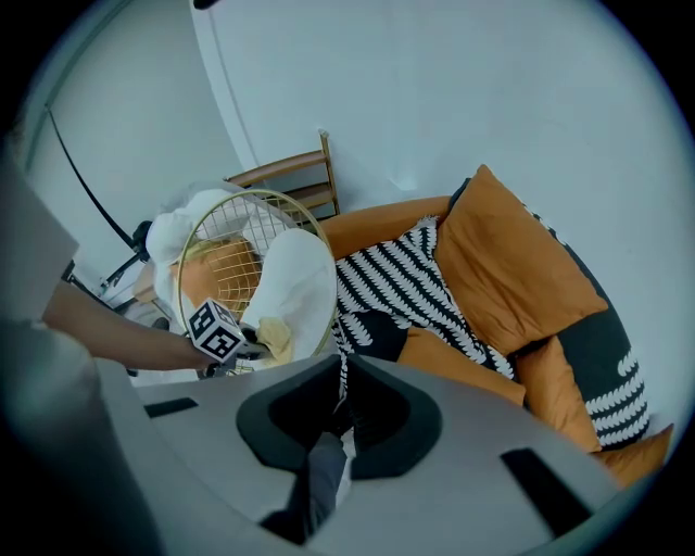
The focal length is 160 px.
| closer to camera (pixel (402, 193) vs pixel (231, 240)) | pixel (231, 240) |
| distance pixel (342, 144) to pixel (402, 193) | 53.8 centimetres |
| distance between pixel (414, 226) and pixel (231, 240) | 71.2 centimetres |
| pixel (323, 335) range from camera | 35.2 centimetres |
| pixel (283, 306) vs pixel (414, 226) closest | pixel (283, 306) |
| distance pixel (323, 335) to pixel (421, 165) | 110.1 centimetres |
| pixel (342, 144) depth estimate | 95.1 centimetres |
